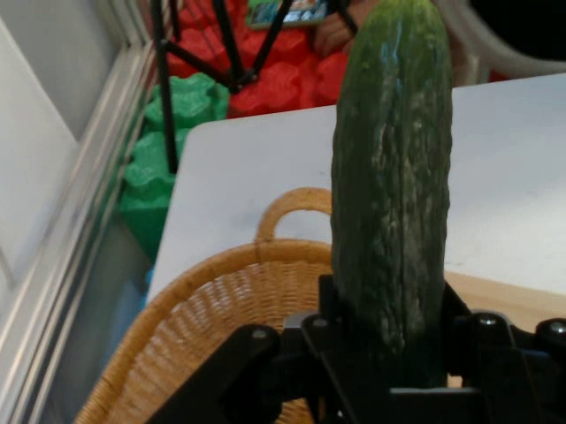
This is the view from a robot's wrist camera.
Depth check: is the spot at pixel (x=196, y=29) in front of the cucumber at (x=394, y=176) from the camera's point of view? No
Depth check: is the spot at pixel (x=486, y=232) in front of the spot at pixel (x=378, y=238) from the camera's point of view? No
Depth check: is the spot at pixel (x=487, y=87) in front of the spot at pixel (x=108, y=292) from the camera's point of view? Yes
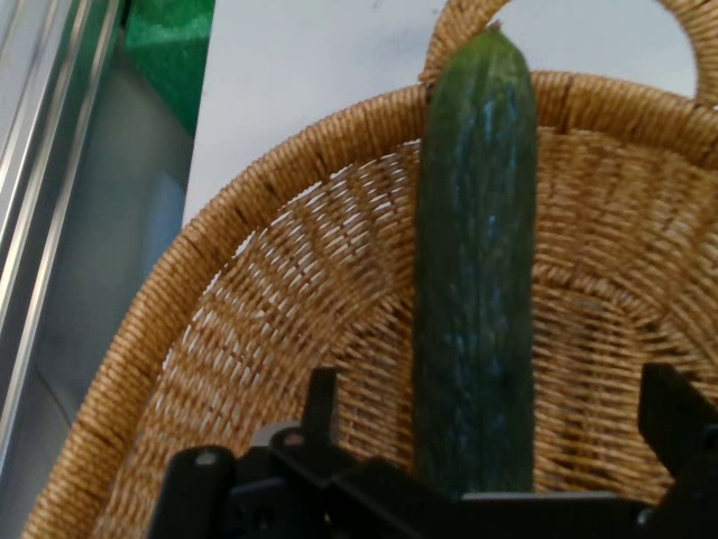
Depth check: is the spot at pixel (x=393, y=352) in front of the spot at pixel (x=30, y=139) from the camera's point of view? Yes
Depth check: is the cucumber at (x=477, y=282) in front of the spot at pixel (x=232, y=291) from the camera's point of view? Yes
Depth check: is the spot at pixel (x=171, y=60) in front of the spot at pixel (x=631, y=75) from the camera's point of view? No
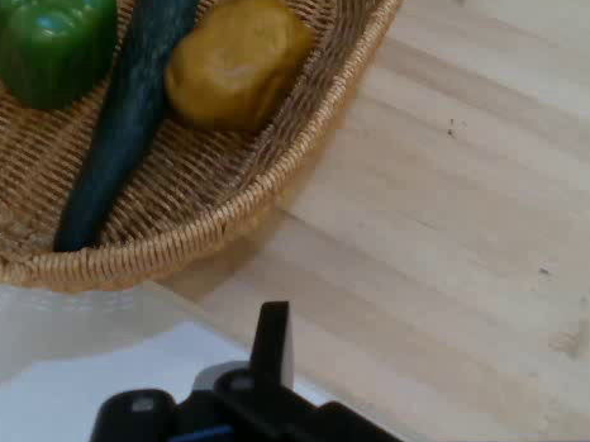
Depth check: is the cucumber at (x=146, y=65) in front of the spot at pixel (x=43, y=266) from the camera's point of view? No
